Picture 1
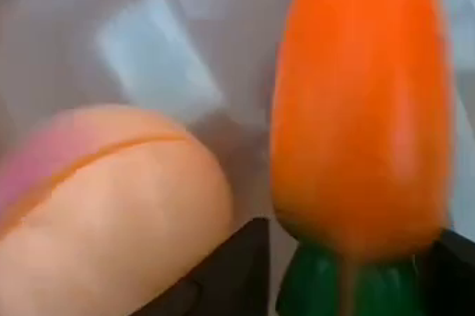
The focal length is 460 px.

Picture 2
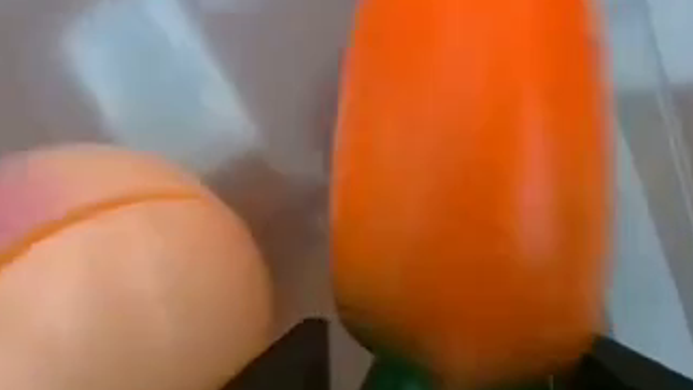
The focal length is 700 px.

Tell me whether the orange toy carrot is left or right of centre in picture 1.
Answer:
right
